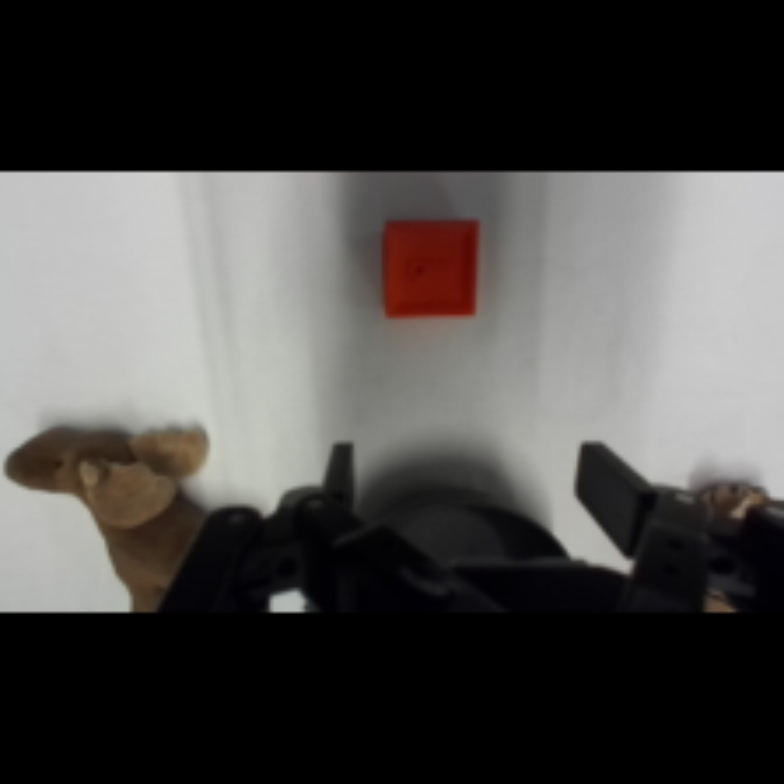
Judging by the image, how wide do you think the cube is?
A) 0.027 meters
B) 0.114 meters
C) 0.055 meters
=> C) 0.055 meters
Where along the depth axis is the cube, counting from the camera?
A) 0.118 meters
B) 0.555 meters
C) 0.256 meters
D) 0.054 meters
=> C) 0.256 meters
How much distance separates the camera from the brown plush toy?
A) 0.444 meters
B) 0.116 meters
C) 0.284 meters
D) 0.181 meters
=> C) 0.284 meters
